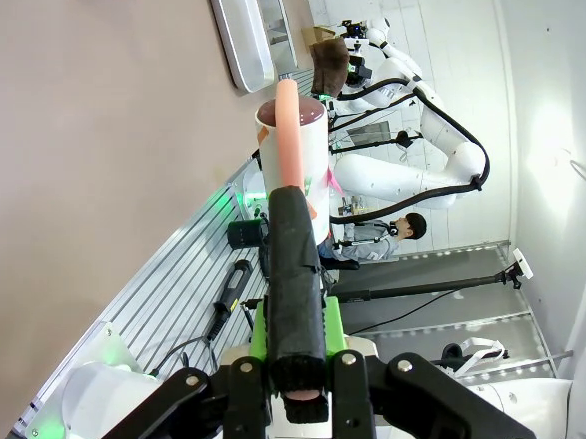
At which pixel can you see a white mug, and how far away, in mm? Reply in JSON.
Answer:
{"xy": [293, 138], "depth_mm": 175}

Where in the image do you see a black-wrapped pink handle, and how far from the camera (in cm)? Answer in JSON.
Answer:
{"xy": [293, 261], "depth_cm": 13.6}

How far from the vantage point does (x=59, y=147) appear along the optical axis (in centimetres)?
30.9

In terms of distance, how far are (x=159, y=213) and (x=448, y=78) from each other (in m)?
3.75

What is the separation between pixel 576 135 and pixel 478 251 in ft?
7.46

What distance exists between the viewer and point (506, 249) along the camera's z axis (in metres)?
3.93

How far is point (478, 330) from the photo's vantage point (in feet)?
10.16

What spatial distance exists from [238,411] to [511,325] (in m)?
3.75

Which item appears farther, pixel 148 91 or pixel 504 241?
pixel 504 241

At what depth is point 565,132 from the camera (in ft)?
7.38

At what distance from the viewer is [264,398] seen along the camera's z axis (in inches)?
3.63

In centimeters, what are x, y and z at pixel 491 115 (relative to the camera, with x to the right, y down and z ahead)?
(214.1, -113.8, 339.4)

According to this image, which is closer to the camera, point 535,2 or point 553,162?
point 535,2

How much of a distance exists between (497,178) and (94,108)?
4.19m

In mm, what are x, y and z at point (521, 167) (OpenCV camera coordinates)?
(2428, -570, 3289)

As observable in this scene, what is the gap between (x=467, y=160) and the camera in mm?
920

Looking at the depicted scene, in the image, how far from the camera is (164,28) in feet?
1.67

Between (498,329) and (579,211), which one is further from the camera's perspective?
(498,329)

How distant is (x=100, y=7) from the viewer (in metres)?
0.36
